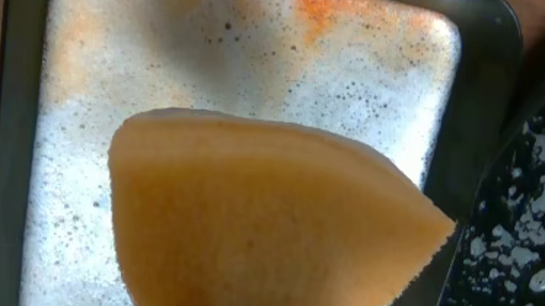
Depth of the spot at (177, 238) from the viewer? The depth is 3.6 in.
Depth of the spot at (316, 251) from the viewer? The depth is 4.0 in.
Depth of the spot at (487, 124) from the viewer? The depth is 8.3 in.
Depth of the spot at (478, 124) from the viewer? The depth is 8.4 in.
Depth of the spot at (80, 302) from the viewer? The depth is 8.4 in.
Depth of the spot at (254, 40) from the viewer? The depth is 8.0 in.
